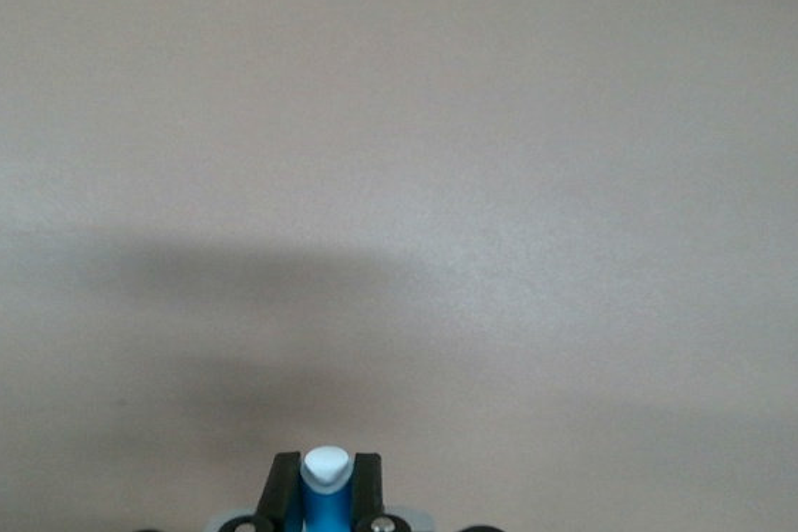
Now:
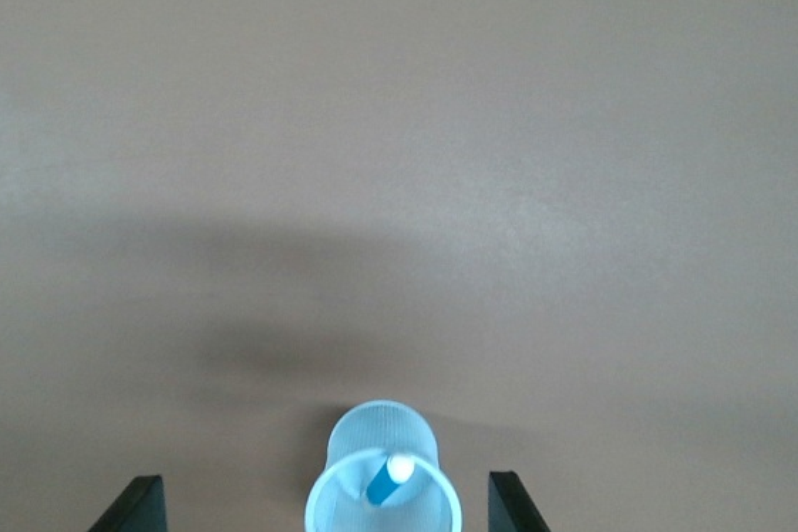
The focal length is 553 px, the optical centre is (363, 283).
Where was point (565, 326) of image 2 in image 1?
[553, 435]
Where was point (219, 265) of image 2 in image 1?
[128, 366]
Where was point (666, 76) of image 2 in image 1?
[661, 135]
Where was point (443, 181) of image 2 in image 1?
[400, 261]
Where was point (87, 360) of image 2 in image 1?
out of view
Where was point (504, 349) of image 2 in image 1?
[480, 464]
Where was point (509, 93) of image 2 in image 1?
[478, 155]
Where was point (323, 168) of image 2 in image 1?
[255, 247]
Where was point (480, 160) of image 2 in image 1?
[444, 235]
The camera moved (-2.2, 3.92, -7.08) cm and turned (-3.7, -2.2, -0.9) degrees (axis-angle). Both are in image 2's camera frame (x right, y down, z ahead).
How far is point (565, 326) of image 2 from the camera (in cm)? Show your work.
Same point in image 1: (553, 435)
Lens distortion: small
Without the rotation = (553, 435) rotated by (3.7, 2.2, 0.9) degrees = (572, 402)
Parallax in y = 402 - 326 = 76 px
Pixels from centre = 402 - 283 = 119 px
Depth = (focal length × move down - pixels from centre × move ahead) / parallax = (553 × 3.92 - 119 × (-7.08)) / 76 = (2167.76 - (-842.52)) / 76 = 3010.28 / 76 = 39.6 cm
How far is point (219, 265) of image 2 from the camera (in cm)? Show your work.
Same point in image 1: (128, 366)
Lens distortion: small
Without the rotation = (128, 366) rotated by (3.7, 2.2, 0.9) degrees = (153, 325)
Parallax in x = 153 - 219 = -66 px
Pixels from centre = 153 - 363 = -210 px
Depth = (focal length × move right - pixels from centre × move ahead) / parallax = (553 × (-2.2) - (-210) × (-7.08)) / (-66) = (-1216.6 - 1486.8) / (-66) = -2703.4 / (-66) = 41.0 cm
